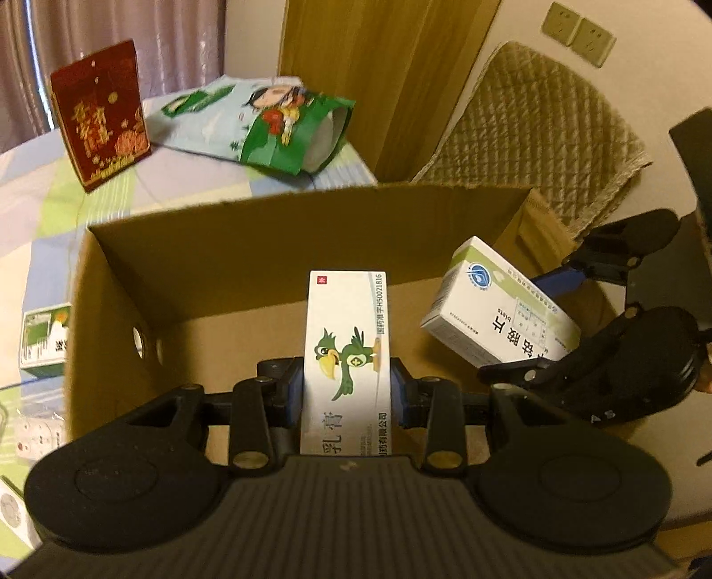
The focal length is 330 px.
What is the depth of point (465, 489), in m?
0.050
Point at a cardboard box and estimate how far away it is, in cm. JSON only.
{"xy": [208, 284], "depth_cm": 22.7}
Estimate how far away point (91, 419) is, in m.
0.108
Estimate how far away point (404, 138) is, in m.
0.827
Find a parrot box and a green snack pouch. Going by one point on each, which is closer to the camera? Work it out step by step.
Parrot box: at (347, 358), depth ≈ 14.1 cm
Green snack pouch: at (273, 123), depth ≈ 33.6 cm
Compare the depths: 14.1 < 33.6
Closer: parrot box
